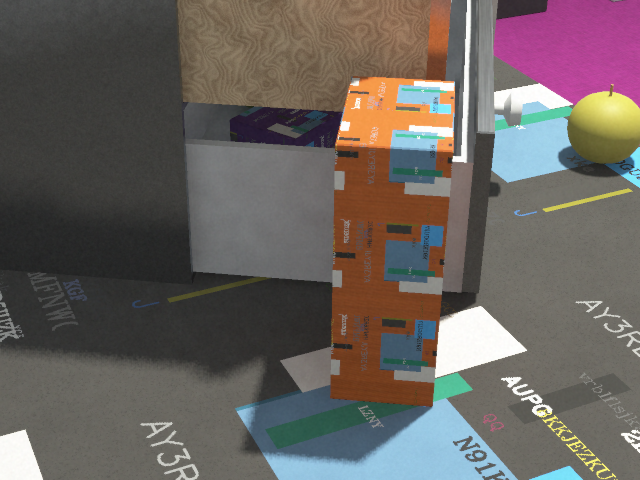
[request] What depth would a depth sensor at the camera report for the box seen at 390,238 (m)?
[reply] 0.608 m
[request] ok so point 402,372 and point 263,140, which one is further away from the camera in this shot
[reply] Point 263,140
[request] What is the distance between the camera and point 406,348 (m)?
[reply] 0.645 m
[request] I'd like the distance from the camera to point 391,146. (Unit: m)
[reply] 0.580 m
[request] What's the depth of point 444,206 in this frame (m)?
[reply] 0.594 m
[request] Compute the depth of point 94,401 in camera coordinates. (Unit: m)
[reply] 0.667 m
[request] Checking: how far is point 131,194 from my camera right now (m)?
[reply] 0.748 m
